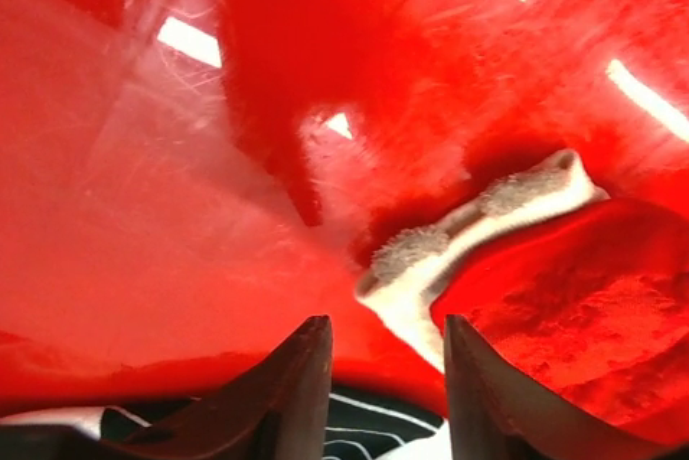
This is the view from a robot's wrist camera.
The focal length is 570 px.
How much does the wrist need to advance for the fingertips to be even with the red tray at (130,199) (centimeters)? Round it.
2 cm
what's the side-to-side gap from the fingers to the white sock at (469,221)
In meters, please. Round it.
0.02 m right
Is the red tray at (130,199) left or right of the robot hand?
Left
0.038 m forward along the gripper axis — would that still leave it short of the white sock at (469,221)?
No
